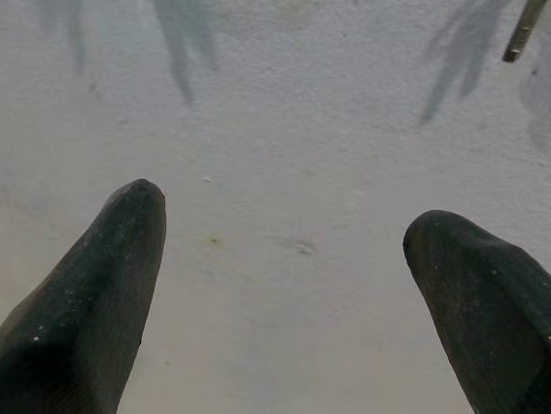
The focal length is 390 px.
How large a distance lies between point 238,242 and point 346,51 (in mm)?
167

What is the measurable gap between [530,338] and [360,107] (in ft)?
0.56

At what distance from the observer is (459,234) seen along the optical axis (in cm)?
8.6

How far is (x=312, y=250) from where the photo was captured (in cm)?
28.9

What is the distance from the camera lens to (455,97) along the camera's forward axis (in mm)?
197

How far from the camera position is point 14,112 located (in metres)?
0.32

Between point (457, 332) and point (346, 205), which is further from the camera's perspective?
point (346, 205)

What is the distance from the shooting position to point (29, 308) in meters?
0.06

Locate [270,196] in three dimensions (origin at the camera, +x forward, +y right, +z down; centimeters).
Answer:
(27.5, -0.4, -0.7)

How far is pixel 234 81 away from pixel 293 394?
32.3 centimetres

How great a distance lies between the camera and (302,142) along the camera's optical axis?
0.24 metres

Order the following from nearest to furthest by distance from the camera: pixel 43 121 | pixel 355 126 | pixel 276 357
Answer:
pixel 355 126
pixel 43 121
pixel 276 357

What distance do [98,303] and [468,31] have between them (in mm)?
189

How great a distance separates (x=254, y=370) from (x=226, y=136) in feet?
0.87

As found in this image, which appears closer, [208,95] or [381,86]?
[381,86]

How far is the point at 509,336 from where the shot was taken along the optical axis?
2.61 inches

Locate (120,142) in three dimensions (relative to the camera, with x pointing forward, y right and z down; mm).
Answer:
(297, -119, -49)

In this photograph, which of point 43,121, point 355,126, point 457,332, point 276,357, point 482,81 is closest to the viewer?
point 457,332

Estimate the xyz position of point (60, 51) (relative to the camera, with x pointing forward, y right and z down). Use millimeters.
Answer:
(269, -149, -108)

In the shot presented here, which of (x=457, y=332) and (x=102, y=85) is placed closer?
(x=457, y=332)

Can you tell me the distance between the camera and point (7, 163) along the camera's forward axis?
1.215ft

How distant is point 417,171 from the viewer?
0.23 meters

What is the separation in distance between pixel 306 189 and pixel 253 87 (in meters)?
0.07
